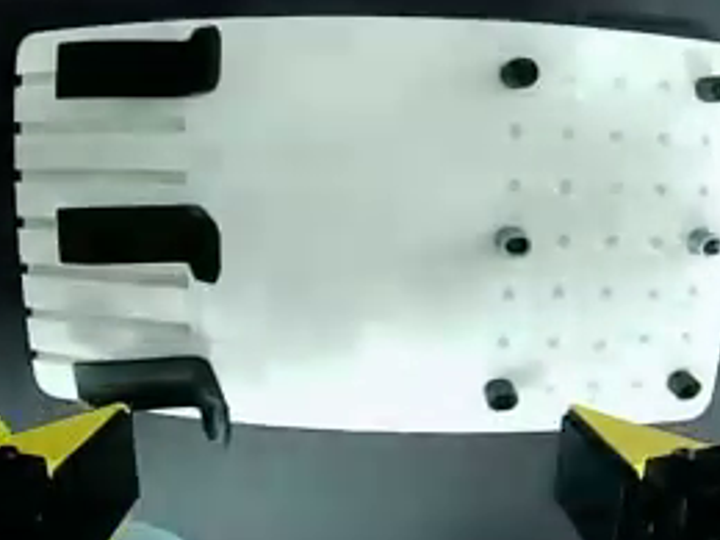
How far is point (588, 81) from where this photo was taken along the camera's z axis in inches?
7.69

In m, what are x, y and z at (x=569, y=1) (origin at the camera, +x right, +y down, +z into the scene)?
(0.080, -0.100, 0.195)

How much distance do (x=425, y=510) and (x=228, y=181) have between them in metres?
0.16

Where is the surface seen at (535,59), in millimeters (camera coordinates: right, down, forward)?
(63, -75, 195)

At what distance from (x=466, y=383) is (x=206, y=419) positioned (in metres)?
0.10

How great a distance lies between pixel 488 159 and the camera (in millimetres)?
204

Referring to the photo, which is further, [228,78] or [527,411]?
[527,411]

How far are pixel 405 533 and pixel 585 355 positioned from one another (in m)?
0.11

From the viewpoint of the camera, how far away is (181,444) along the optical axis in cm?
24.4

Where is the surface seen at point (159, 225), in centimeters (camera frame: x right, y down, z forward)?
(-6.9, -1.4, 19.4)

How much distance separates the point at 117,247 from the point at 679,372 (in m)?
0.23

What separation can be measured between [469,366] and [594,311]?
53 millimetres

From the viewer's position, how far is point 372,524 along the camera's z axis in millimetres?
248

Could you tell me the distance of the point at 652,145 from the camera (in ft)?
0.65

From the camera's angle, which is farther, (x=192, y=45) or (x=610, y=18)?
(x=610, y=18)

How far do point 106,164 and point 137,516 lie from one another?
0.17 m

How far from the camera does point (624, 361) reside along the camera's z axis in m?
0.22

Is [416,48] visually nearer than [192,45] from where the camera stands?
No

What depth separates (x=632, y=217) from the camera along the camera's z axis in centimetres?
20.6

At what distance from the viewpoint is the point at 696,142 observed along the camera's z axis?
19.8 centimetres

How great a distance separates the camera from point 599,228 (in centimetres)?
20.7
